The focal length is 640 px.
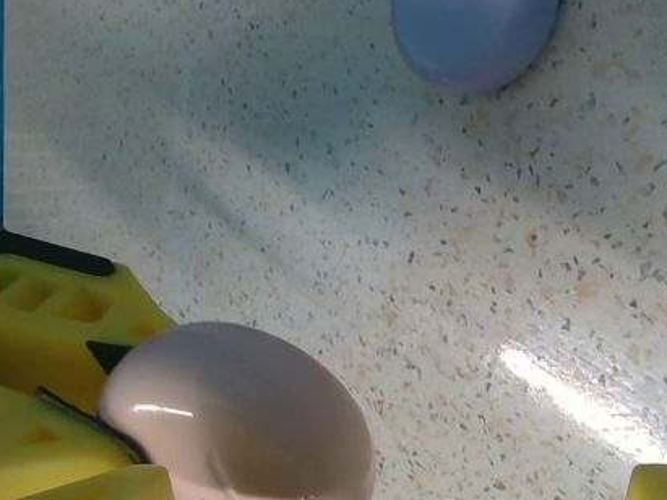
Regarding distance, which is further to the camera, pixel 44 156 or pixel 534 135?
pixel 44 156

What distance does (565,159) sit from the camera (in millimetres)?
164

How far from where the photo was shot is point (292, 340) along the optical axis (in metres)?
0.268

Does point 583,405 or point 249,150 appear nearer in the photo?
point 583,405

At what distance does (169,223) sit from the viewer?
0.340 m

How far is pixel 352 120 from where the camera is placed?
0.738 feet

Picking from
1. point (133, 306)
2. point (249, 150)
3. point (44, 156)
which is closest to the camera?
point (133, 306)

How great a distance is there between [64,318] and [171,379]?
41 millimetres

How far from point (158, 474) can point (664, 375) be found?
12.1cm

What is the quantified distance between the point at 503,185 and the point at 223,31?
16.1cm

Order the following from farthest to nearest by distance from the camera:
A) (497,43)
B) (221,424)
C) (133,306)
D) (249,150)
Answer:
(249,150)
(497,43)
(133,306)
(221,424)

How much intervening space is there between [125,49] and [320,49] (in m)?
0.168

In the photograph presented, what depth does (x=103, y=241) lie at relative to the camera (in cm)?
41.3

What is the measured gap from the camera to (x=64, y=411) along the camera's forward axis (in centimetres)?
10.8

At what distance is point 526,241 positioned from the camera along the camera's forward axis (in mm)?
176

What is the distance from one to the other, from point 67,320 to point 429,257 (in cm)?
11.3

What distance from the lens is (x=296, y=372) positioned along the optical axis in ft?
0.333

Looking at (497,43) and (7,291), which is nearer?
(7,291)

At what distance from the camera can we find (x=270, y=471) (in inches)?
3.86

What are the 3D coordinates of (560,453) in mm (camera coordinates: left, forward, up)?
(-64, 174, -58)

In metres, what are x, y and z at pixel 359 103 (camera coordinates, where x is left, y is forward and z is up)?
(-0.009, 0.222, 0.051)

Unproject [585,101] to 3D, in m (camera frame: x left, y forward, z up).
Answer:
(-0.064, 0.158, 0.038)

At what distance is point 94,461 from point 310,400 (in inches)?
1.37
